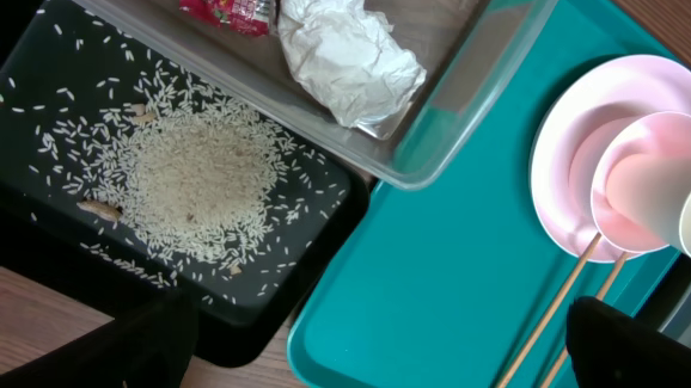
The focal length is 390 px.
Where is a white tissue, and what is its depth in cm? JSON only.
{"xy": [362, 75], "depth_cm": 25.9}
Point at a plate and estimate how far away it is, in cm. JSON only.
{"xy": [636, 85], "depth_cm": 32.8}
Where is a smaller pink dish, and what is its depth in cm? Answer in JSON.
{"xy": [665, 133], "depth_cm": 33.0}
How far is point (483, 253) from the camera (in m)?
0.356
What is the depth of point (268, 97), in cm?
21.6
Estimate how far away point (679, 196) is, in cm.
27.3
